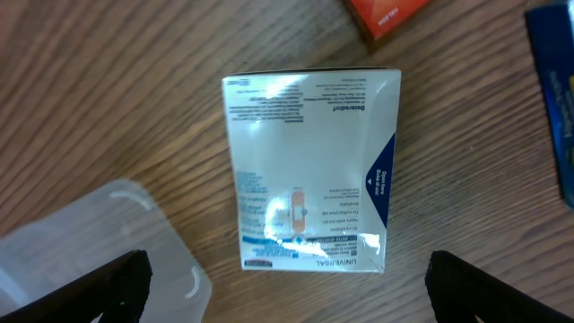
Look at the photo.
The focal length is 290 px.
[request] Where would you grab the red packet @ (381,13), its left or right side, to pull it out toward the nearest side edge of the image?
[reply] Right
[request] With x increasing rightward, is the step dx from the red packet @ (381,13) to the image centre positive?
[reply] No
